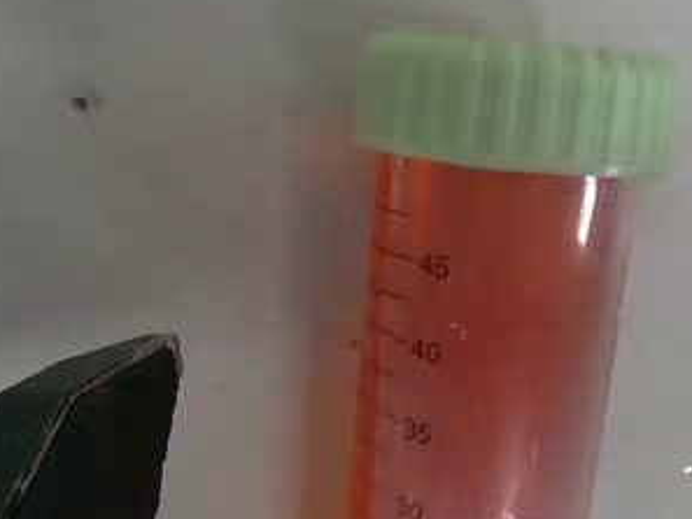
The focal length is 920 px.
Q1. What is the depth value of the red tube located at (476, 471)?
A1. About 10.8 centimeters

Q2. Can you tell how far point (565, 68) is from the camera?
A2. About 9.7 centimeters

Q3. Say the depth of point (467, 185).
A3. About 10.3 centimeters

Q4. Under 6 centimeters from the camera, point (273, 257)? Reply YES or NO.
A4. NO

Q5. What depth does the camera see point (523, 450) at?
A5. About 10.9 centimeters

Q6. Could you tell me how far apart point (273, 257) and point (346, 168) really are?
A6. About 1.5 centimeters

